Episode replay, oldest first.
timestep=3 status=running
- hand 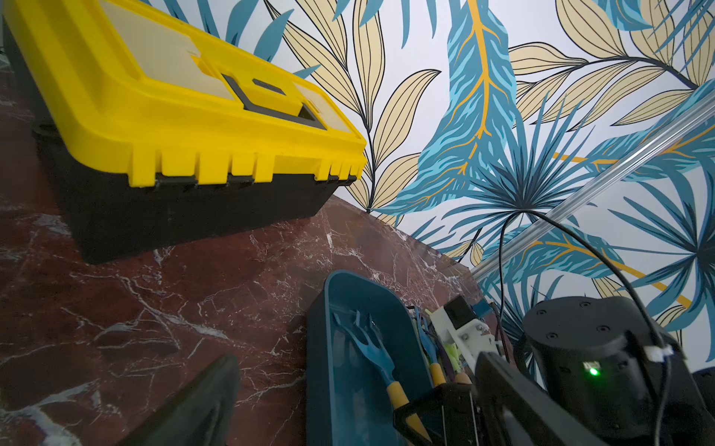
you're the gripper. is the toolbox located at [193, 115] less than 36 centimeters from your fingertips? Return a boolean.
True
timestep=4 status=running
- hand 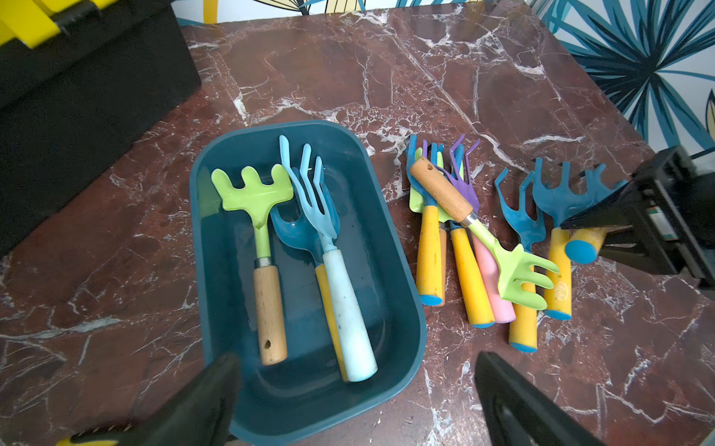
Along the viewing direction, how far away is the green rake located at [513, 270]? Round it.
27 centimeters.
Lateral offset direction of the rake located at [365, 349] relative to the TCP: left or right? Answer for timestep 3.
Right.
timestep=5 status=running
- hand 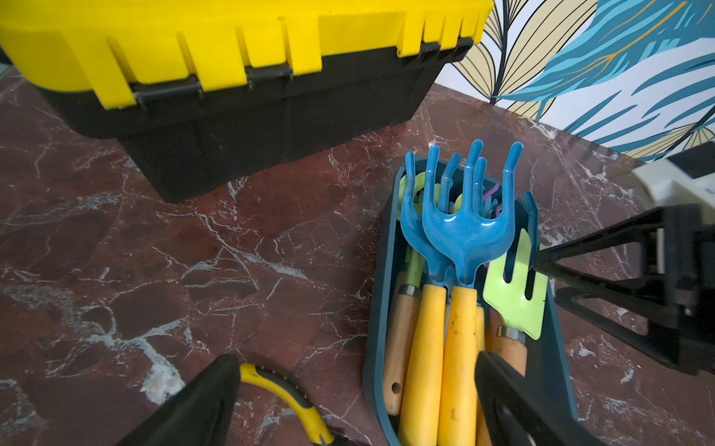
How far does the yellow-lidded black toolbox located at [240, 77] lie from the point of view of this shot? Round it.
14 centimeters.
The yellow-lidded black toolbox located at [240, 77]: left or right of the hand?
Left.
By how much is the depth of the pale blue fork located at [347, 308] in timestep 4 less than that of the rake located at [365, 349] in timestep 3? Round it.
15 centimeters.
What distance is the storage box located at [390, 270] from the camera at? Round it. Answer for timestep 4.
24 centimeters.
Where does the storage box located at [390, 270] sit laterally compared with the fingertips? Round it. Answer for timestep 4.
Right 3 centimeters.
